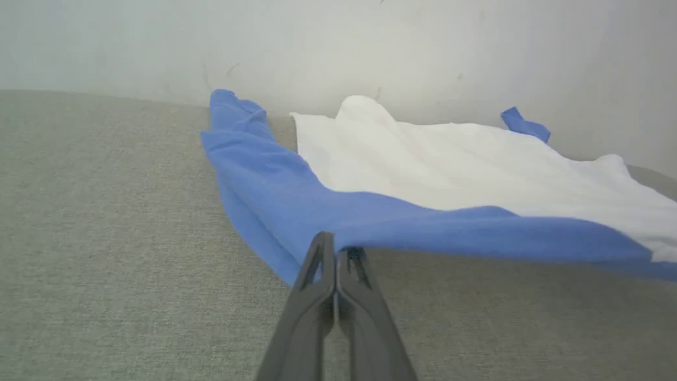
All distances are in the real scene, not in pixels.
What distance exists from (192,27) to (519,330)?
50.4 centimetres

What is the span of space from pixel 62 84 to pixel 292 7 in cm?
36.5

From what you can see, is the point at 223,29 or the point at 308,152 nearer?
the point at 308,152

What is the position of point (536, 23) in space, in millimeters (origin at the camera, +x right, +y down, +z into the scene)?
(300, -254, 472)

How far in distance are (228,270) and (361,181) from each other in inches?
4.81

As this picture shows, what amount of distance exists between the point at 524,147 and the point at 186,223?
34.8 centimetres

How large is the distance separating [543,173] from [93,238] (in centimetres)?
37.9

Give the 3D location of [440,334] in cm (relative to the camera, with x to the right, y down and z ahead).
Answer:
(5.9, 8.4, 18.4)

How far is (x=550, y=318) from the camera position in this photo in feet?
0.663

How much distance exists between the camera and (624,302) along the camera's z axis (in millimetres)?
220

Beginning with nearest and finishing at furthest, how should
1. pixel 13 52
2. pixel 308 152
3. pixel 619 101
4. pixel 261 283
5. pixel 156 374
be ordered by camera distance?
pixel 156 374
pixel 261 283
pixel 308 152
pixel 13 52
pixel 619 101

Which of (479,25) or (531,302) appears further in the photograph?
(479,25)

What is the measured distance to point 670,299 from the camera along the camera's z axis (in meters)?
0.231

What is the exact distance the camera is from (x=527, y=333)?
0.192m

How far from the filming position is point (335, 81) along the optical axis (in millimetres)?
507

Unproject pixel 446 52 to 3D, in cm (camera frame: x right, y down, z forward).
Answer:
(16.6, -21.4, 49.1)

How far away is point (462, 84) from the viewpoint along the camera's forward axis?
0.529m

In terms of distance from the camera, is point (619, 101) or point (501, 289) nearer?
point (501, 289)

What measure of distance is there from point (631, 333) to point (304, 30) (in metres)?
0.477

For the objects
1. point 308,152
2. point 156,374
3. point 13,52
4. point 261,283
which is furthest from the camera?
point 13,52

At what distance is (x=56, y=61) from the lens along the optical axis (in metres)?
0.452

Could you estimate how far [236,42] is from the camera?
45.7cm

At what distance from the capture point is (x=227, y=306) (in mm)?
178
